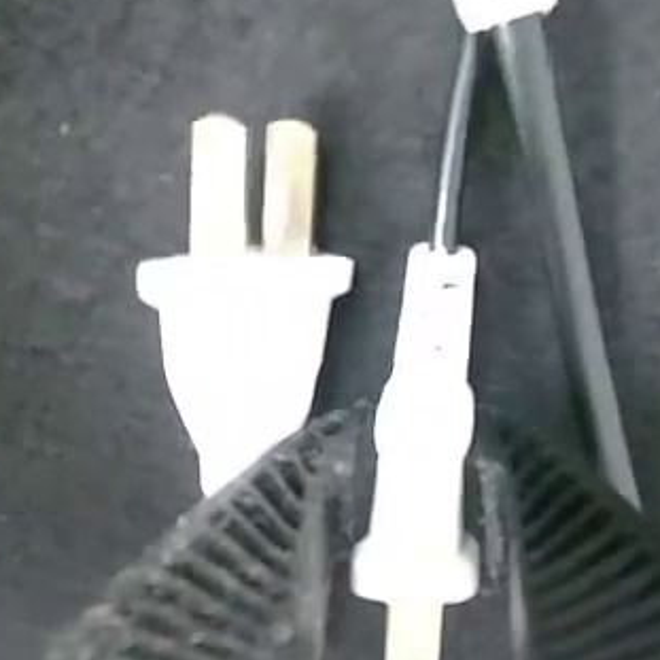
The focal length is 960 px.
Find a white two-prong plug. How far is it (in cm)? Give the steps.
Location: (242, 308)
Edge pixels: (201, 120), (288, 433)
Size in pixels = sqrt((288 - 201)**2 + (433 - 120)**2) = 325 px
Real size ~ 3.8 cm
Depth = focal length * real size / size in pixels = 960 * 3.8 / 325 = 11.2 cm
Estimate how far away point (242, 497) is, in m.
0.108
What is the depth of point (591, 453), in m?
0.123
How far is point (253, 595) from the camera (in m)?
0.096
